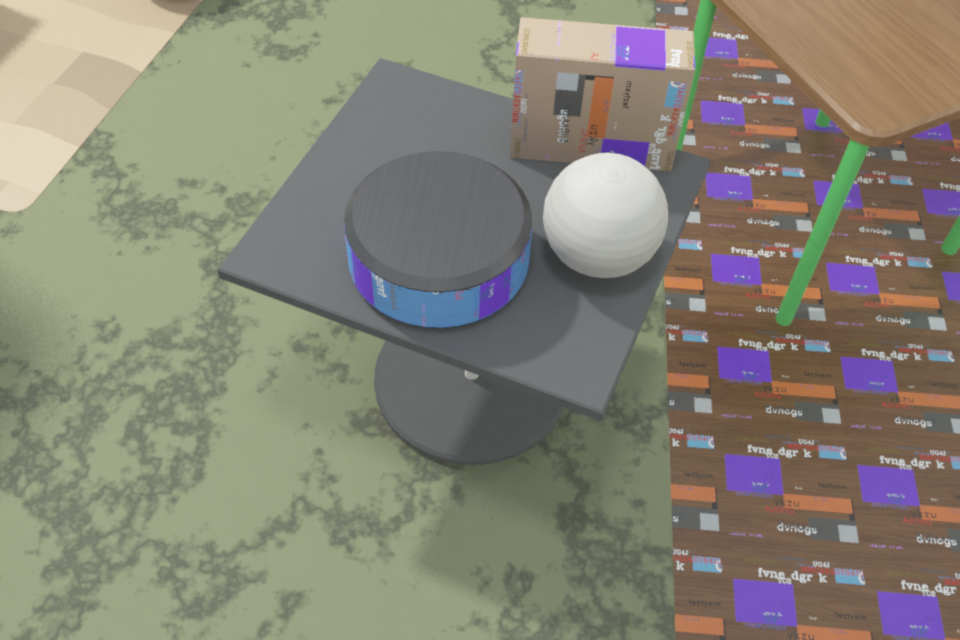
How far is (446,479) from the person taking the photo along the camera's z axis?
593mm

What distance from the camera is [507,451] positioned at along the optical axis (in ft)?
1.956

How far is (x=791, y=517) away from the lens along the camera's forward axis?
1.590 m

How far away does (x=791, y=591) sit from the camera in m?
1.518

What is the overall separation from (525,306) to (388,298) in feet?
0.214

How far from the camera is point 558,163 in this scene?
1.747 ft

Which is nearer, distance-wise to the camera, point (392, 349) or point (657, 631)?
point (657, 631)

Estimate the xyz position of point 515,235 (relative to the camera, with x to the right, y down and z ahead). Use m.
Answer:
(0.016, -0.037, 0.456)

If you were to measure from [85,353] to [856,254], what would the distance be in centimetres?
159.1

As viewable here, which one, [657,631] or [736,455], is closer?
[657,631]

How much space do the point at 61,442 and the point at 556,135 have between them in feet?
1.107

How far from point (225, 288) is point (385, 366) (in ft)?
0.415

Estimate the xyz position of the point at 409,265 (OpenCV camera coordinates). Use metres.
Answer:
(-0.030, -0.023, 0.444)

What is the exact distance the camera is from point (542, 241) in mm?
500

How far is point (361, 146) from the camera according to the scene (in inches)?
21.13

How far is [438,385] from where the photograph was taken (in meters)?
0.622

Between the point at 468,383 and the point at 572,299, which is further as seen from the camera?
the point at 468,383
